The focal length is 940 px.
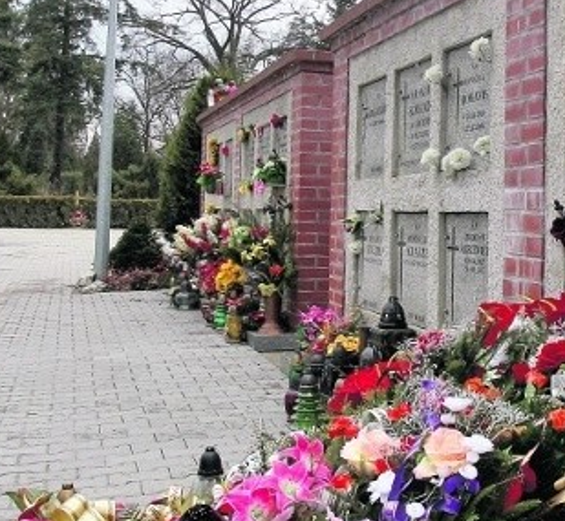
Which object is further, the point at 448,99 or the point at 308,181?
the point at 308,181

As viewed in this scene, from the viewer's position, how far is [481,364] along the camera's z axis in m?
3.18

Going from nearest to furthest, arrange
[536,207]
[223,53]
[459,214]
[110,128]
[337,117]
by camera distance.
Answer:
1. [536,207]
2. [459,214]
3. [337,117]
4. [110,128]
5. [223,53]

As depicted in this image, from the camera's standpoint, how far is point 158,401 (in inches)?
218

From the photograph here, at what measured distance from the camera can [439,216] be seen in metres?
4.85

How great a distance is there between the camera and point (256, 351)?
24.5ft

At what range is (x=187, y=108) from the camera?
50.4 ft

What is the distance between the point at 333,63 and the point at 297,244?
152 centimetres

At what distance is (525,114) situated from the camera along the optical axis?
12.8 feet

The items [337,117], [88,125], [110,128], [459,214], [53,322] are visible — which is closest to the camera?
[459,214]

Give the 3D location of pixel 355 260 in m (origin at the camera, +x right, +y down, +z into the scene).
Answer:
(0.49, 0.00, 6.24)

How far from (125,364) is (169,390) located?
1030 millimetres

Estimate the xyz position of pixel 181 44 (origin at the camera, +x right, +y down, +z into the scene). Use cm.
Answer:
(-363, -780, 3371)

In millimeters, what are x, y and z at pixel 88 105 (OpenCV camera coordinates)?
(-7866, -6357, 38531)

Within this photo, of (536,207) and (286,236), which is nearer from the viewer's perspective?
(536,207)

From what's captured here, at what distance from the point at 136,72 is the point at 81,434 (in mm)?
33868

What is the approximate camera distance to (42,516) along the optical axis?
2.95 metres

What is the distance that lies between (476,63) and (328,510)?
2.62 meters

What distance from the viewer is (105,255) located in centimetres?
1233

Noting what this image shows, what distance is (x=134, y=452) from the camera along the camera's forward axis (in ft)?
14.4

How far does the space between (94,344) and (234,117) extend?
4099 mm

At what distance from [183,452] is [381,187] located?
2152mm
